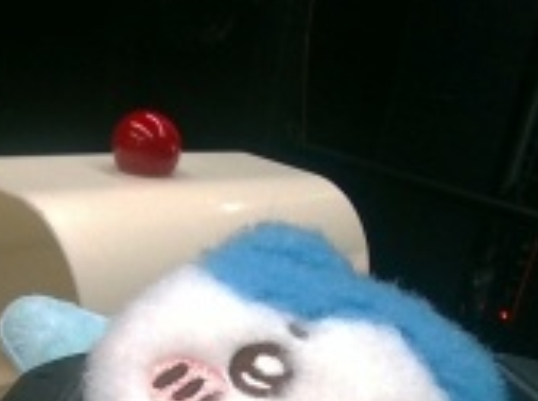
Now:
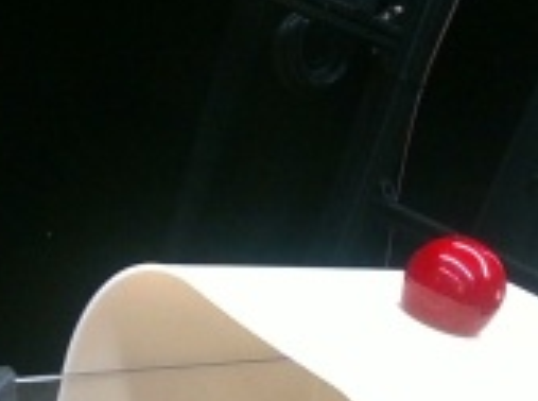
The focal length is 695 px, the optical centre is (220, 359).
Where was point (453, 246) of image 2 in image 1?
[143, 117]
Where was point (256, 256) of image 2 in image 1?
hidden
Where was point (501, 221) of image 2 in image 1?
[407, 143]
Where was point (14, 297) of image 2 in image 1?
out of view
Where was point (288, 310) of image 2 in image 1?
[15, 172]
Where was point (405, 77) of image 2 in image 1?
[290, 22]
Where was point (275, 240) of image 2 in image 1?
hidden
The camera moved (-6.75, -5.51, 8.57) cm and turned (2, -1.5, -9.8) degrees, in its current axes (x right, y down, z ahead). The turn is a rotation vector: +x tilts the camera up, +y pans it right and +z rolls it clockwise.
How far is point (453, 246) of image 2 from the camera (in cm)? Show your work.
Match in image 1: (143, 117)
Lens distortion: small
Without the rotation = (143, 117) rotated by (-2, 1.5, 9.8) degrees = (202, 136)
Parallax in x = 202 − 453 = -251 px
Pixels from centre = 202 − 220 = -18 px
Depth = (focal length × move right − pixels from centre × move ahead) / parallax = (695 × (-6.75) − (-18) × 8.57) / (-251) = (-4691.25 − (-154.26)) / (-251) = -4536.99 / (-251) = 18.1 cm
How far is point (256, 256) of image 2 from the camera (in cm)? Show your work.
Match in image 1: hidden, so can't triangulate
Depth by eye ≈ 143.5 cm
